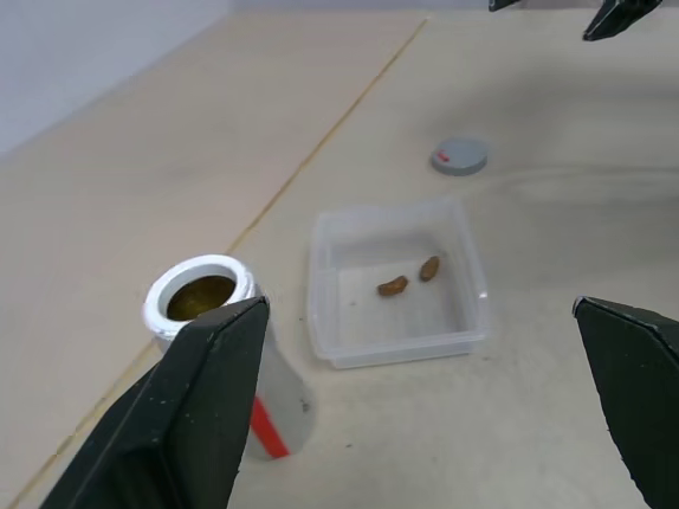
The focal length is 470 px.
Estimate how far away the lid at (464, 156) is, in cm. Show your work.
True size ≈ 4.8 cm
Opposite edges: (431, 156), (487, 156)
Apparent size = 487 − 431 = 56 px
Distance = focal length × true size / apparent size = 470 × 4.8 / 56 = 40.3 cm
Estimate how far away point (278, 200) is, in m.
0.39
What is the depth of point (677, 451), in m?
0.07
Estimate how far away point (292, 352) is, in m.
0.28
